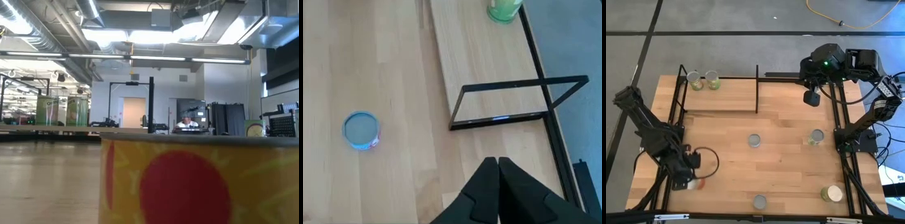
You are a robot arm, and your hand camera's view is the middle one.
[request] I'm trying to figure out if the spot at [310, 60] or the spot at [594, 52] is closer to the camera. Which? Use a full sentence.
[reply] When the spot at [310, 60] and the spot at [594, 52] are compared by distance to the camera, the closer is the spot at [310, 60].
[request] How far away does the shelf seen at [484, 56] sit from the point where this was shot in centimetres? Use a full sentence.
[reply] From where the picture was taken, the shelf seen at [484, 56] is about 55.4 cm away.
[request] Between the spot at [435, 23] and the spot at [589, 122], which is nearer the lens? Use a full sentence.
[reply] Of the spot at [589, 122] and the spot at [435, 23], the one in front from the camera's view is the spot at [435, 23].
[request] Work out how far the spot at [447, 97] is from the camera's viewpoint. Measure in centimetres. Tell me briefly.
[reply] The depth of the spot at [447, 97] is 51.3 cm.
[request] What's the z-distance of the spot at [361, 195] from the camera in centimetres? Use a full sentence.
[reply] The range from the camera to the spot at [361, 195] is 46.8 cm.
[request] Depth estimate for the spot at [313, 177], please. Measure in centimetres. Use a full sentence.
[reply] As far as I can tell, the spot at [313, 177] is 46.9 cm from the camera.
